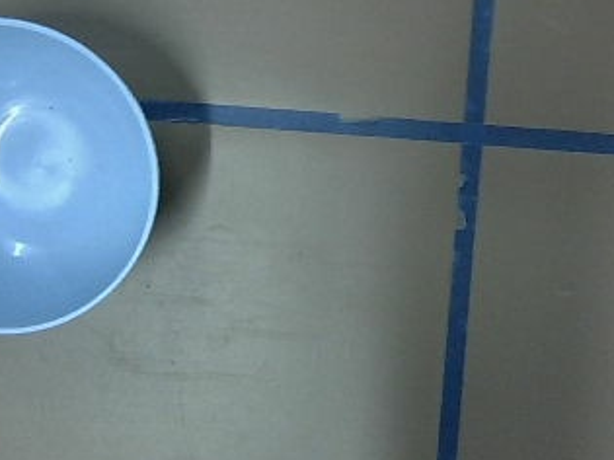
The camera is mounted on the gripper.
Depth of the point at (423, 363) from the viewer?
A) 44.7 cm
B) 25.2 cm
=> A
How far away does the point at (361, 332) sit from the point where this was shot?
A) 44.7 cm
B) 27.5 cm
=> A
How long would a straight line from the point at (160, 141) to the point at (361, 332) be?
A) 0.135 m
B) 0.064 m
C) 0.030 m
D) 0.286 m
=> A
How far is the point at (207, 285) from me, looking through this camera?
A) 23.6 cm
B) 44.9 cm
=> B
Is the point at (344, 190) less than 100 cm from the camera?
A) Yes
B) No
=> A
